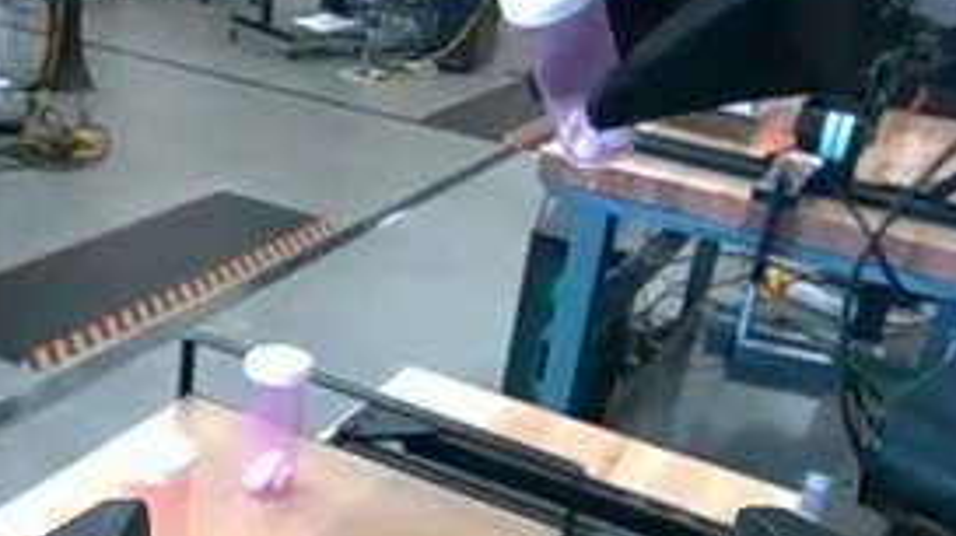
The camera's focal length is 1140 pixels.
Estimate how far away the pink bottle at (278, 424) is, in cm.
51.7
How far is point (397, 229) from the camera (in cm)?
384.7
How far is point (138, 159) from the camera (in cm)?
423.9
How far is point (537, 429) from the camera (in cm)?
89.8
